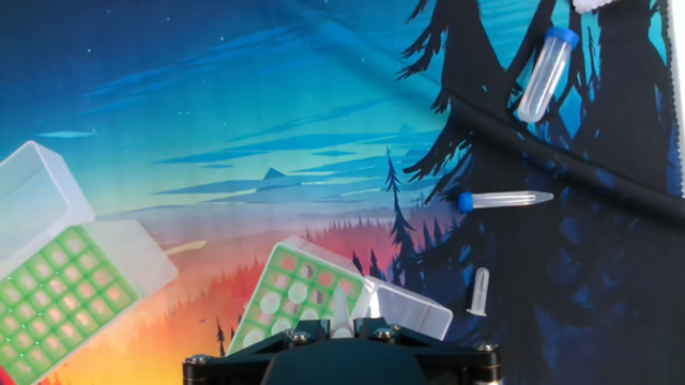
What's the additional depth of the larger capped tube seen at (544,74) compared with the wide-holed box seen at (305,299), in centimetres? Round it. 13
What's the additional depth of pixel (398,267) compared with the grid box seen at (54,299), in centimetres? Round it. 14
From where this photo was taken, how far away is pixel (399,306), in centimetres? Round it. 49
